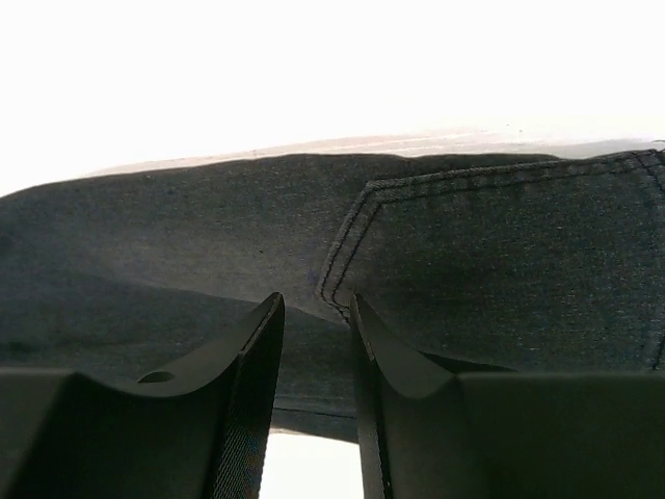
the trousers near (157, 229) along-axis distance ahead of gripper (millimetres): 52
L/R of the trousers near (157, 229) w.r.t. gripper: left
